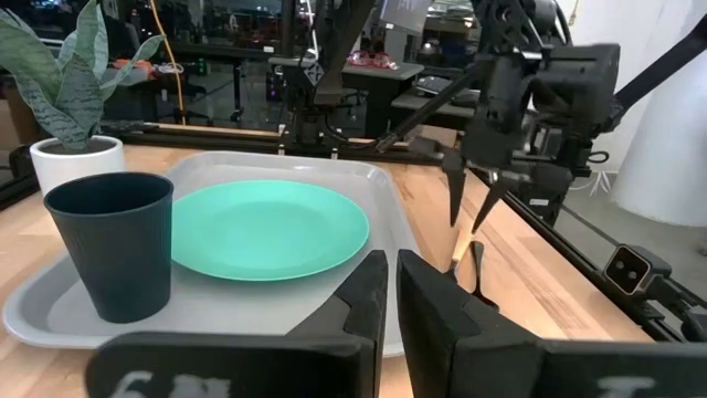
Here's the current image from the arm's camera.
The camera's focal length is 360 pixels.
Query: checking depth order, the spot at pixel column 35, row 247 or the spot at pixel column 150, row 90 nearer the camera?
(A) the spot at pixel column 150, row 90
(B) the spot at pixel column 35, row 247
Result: B
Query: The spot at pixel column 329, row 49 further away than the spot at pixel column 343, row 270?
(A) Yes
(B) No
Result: A
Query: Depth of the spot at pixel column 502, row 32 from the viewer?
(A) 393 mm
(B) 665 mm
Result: A
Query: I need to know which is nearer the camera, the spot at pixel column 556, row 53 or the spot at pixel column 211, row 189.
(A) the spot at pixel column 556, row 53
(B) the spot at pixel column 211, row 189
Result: A
